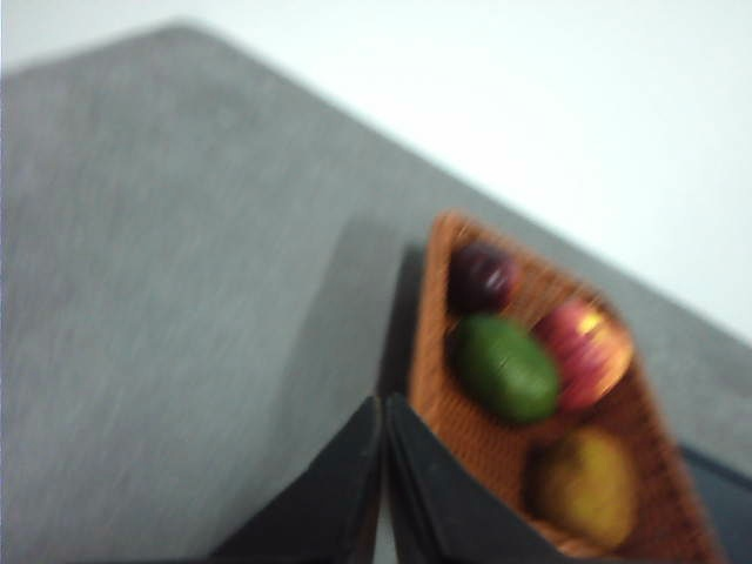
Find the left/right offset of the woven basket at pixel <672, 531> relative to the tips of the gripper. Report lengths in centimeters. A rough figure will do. 16 cm right.
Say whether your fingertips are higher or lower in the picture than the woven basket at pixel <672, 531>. Higher.
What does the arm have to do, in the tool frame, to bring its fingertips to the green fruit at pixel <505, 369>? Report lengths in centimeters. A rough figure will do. 8 cm right, 10 cm down, 20 cm forward.
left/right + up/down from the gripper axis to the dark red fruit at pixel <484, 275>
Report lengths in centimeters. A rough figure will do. 8 cm right, 7 cm down.
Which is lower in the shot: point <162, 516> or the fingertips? Point <162, 516>.
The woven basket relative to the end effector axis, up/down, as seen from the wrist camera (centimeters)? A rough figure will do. 17 cm down.
